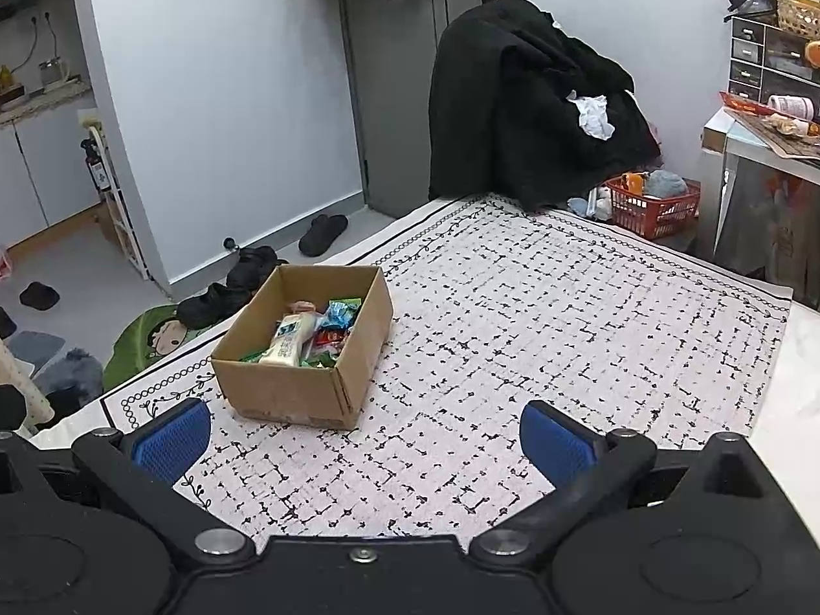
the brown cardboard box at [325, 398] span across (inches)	7.3
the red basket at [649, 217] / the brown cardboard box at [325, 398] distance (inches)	25.5
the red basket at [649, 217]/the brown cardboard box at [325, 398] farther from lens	red basket
